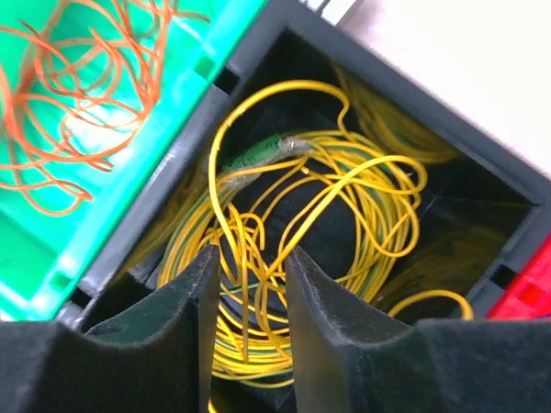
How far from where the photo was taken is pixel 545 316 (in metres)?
0.196

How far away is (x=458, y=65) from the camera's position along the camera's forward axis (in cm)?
20.8

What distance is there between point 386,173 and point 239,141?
73mm

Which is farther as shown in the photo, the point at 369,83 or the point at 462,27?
the point at 462,27

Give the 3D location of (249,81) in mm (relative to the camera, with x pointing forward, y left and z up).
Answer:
(131, 9, 41)

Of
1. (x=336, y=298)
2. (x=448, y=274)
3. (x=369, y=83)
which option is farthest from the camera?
(x=448, y=274)

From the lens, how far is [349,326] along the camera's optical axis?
7.4 cm

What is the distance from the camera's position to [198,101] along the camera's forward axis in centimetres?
13.1

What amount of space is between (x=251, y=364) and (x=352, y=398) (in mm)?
159

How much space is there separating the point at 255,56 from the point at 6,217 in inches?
6.69

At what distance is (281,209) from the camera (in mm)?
206

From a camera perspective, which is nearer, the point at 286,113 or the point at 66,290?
the point at 66,290

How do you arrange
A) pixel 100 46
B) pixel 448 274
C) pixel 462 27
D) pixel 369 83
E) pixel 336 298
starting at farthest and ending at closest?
pixel 462 27
pixel 100 46
pixel 448 274
pixel 369 83
pixel 336 298

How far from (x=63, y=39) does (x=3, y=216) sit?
0.099m

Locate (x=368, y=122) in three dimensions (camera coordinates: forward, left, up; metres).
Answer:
(0.167, -0.038, 0.035)

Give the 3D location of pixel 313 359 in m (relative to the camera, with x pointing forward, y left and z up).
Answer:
(0.070, -0.007, -0.027)

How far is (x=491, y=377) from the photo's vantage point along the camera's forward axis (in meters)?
0.032

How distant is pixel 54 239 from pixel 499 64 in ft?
0.822

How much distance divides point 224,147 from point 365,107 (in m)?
0.056

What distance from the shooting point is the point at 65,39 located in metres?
0.195

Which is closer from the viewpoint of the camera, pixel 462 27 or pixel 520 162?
pixel 520 162

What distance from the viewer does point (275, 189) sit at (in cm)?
20.5

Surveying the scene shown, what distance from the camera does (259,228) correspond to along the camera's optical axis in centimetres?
20.4
